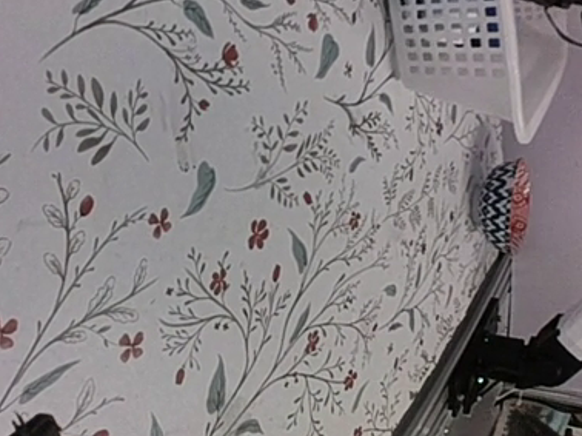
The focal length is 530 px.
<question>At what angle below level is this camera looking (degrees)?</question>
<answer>Around 35 deg.</answer>
